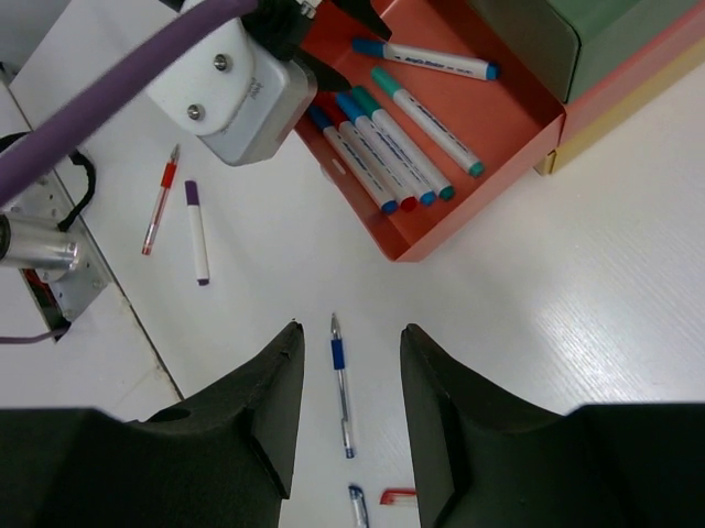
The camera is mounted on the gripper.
In this image, the blue pen near [336, 343] sits on the gripper's left.
Relative to the camera, the red pen near [170, 169] sits at a depth of 0.509 meters.
The forward distance from the fingertips along the tool axis to the white marker near [464, 156] is 0.184 meters.
For the fingers to line up with the white marker near [464, 156], the hand should shift 0.079 meters right.
The forward offset of the blue pen near [336, 343] from the gripper's fingertips along the gripper's axis is 0.141 meters.
